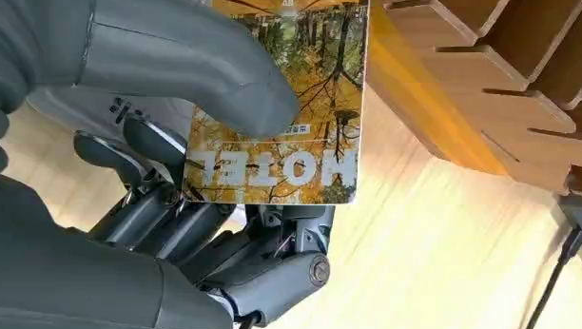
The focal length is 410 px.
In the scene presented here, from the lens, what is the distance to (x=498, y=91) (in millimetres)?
172

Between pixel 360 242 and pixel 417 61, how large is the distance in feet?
0.42

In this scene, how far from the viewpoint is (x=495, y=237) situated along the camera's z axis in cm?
34.4

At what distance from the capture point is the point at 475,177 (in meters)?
0.32

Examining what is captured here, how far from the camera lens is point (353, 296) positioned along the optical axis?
0.900 feet

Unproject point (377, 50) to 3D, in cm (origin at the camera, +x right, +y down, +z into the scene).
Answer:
(4.4, -5.8, 21.3)

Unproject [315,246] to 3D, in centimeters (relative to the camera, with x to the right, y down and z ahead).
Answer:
(0.8, 2.7, 13.4)

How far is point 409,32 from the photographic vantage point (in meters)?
0.18

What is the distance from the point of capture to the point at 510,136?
196 millimetres

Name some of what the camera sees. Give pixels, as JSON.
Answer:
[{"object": "card", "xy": [286, 80]}]

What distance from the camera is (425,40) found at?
0.581ft

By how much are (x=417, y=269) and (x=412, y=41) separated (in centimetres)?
18.3

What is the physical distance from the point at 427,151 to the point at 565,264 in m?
0.24

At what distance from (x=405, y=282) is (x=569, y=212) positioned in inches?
7.73

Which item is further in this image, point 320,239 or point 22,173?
point 22,173

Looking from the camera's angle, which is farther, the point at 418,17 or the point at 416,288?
the point at 416,288

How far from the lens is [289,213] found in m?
0.13

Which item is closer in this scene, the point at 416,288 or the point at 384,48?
the point at 384,48
